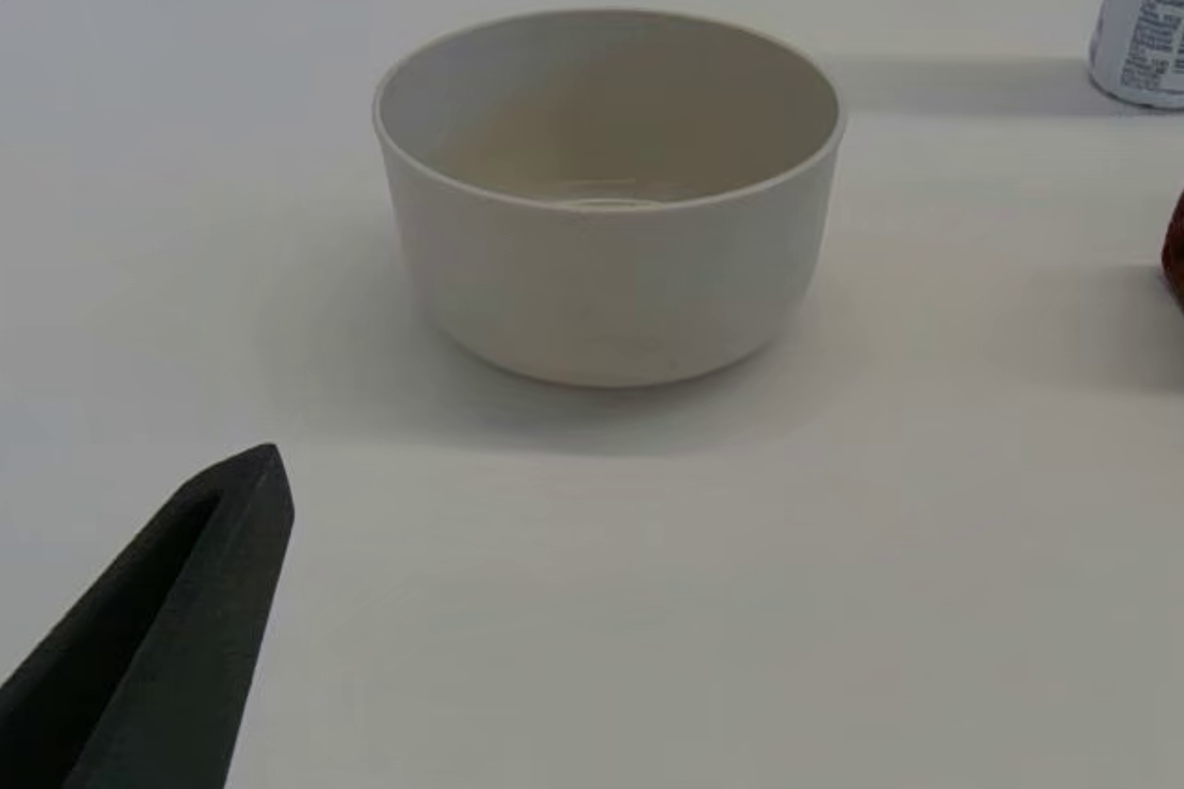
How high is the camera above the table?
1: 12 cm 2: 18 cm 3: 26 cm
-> 2
